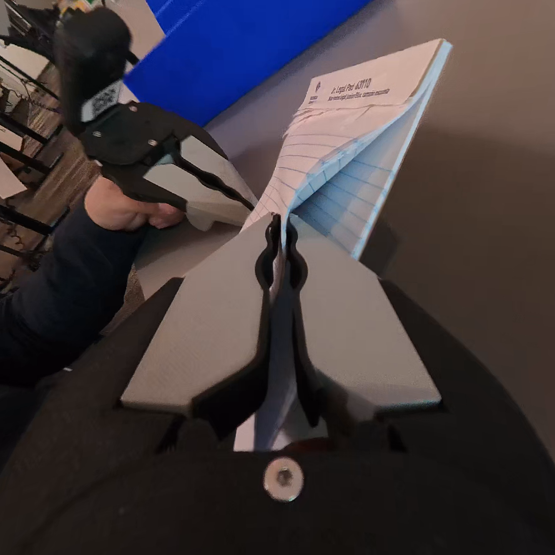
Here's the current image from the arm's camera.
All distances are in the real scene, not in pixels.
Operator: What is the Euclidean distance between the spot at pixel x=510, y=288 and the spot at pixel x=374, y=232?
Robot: About 8.3 centimeters.
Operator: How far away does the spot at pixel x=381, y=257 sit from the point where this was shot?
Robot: About 21.4 centimeters.
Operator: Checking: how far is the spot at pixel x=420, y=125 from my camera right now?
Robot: About 22.8 centimeters.
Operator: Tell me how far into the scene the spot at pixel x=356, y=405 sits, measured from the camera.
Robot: About 6.8 centimeters.
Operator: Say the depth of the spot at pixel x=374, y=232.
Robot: About 22.2 centimeters.
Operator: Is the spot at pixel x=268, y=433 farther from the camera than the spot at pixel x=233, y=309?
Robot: Yes.
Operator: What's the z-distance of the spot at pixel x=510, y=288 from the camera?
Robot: About 16.7 centimeters.
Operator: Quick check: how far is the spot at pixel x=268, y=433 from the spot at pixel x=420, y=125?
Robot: About 21.9 centimeters.
